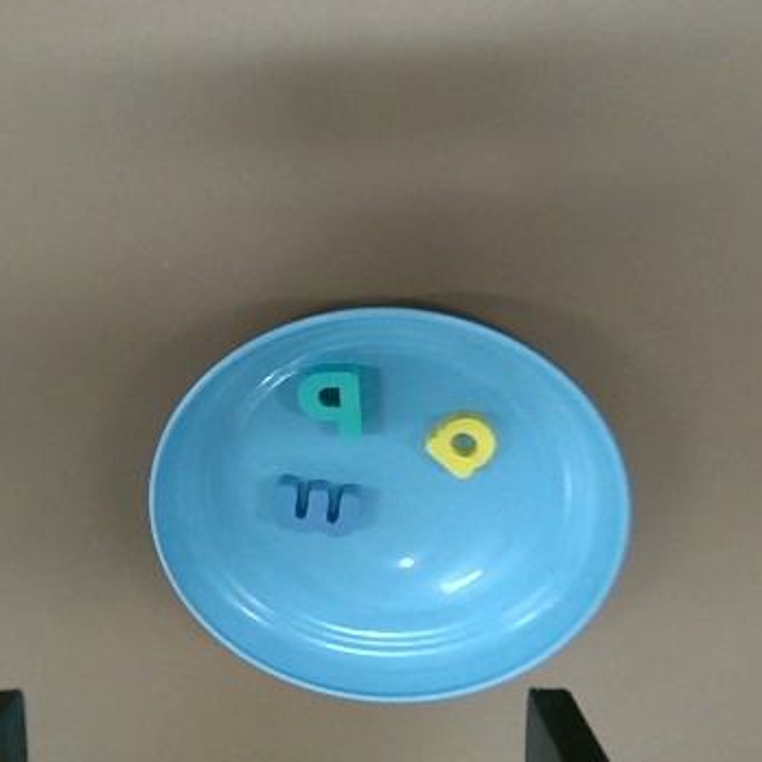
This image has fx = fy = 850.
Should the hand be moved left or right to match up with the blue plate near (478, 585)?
Right
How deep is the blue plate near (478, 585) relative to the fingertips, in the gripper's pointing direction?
0.217 metres
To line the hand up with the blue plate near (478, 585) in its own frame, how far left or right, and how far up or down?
0.076 metres to the right, 0.048 metres down
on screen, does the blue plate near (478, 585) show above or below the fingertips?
Above
